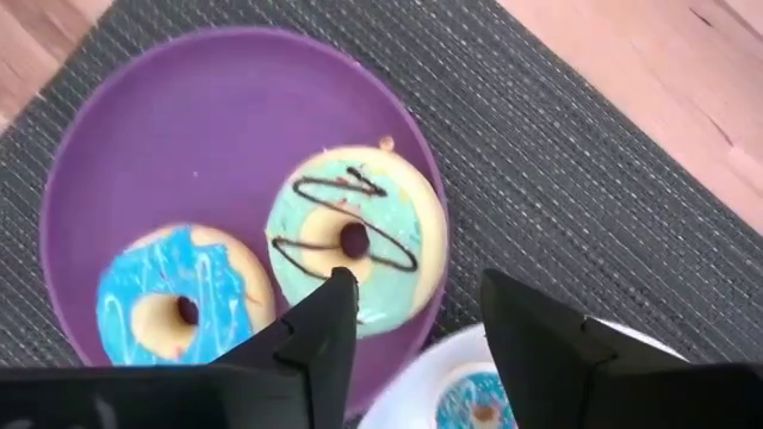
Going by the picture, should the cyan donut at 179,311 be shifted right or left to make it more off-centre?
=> Left.
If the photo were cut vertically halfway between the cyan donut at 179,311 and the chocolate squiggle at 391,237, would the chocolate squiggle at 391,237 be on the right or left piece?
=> Right.
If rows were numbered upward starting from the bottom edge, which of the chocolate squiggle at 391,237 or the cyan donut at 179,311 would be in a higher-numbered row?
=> The chocolate squiggle.
